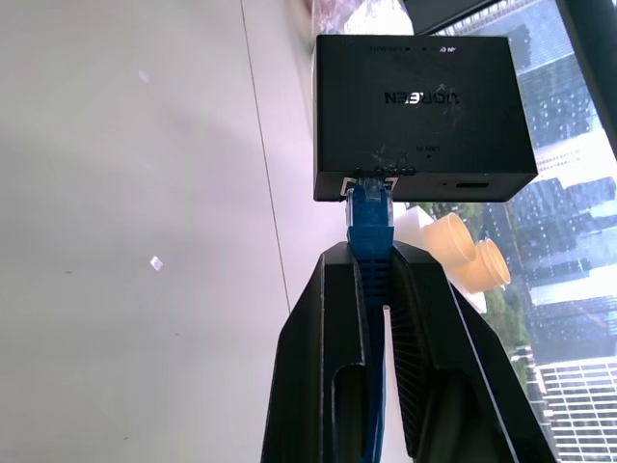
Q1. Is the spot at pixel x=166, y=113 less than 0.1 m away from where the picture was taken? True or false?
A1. False

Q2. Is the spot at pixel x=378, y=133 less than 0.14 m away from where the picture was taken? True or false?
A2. True

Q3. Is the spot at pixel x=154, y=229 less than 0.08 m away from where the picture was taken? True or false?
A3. False

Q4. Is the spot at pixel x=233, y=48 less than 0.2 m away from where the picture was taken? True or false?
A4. False

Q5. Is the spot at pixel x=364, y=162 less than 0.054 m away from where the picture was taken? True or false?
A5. False

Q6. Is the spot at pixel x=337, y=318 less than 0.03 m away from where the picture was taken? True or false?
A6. False

